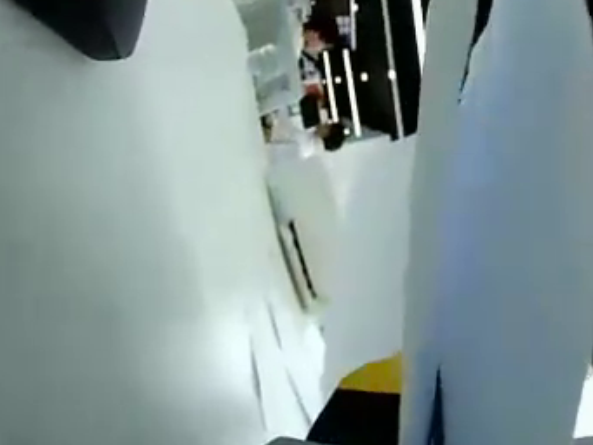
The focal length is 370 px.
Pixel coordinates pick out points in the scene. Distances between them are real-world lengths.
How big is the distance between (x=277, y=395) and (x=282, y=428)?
3.5 cm

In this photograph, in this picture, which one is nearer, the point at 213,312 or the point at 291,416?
the point at 213,312

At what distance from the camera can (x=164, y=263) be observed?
0.161 m

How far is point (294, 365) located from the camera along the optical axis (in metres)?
0.444

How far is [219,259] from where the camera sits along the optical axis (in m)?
0.262

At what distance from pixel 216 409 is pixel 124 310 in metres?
0.073

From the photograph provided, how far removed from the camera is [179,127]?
22.7 centimetres

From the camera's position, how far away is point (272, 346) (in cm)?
34.6

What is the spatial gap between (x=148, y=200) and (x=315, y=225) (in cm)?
73.8

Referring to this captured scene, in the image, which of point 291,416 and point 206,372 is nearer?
point 206,372

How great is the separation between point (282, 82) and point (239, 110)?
0.544 metres

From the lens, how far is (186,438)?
0.380 feet

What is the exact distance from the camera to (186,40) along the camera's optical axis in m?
0.264

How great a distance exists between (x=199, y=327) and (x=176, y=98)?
0.143 m

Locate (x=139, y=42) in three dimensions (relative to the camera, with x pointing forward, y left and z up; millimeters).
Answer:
(162, 89, 85)

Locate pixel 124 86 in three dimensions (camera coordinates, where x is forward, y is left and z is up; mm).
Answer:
(143, 81, 55)

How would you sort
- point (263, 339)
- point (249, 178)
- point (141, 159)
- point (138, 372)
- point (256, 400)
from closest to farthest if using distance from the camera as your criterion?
point (138, 372), point (141, 159), point (256, 400), point (263, 339), point (249, 178)

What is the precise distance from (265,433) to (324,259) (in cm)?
73.8

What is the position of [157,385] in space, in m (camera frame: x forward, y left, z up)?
(0.115, 0.053, -0.056)

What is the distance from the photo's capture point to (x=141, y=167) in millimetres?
156

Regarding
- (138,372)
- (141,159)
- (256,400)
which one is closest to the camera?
(138,372)

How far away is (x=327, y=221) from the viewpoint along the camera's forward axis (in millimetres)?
869

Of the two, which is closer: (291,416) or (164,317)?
(164,317)
